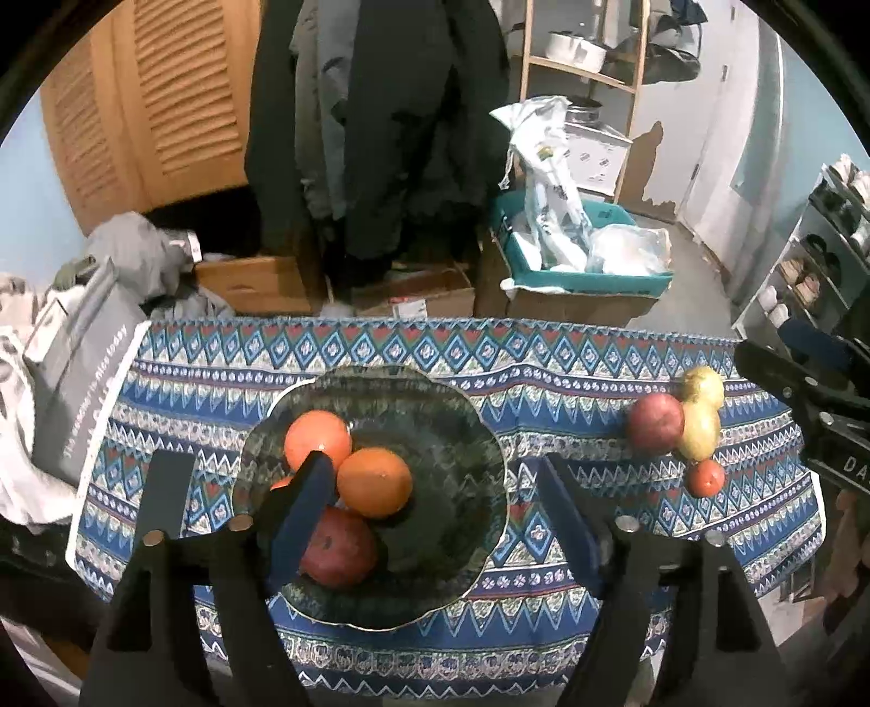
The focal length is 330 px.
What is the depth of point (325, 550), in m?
0.215
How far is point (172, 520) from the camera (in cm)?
24.5
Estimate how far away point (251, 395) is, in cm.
35.0
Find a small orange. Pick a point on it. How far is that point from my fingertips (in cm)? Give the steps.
Where the fingertips would meet: at (432, 453), depth ≈ 13.1 cm
Small orange: at (373, 479), depth ≈ 25.7 cm
Ahead = object depth - fingertip depth = 25.7 - 13.1 = 12.6 cm
Right of the fingertips ≈ -4.8 cm
Down from the fingertips ≈ 5.7 cm
Straight-line distance = √(ahead² + right² + down²) = √(12.6² + (-4.8)² + 5.7²) = 14.6 cm
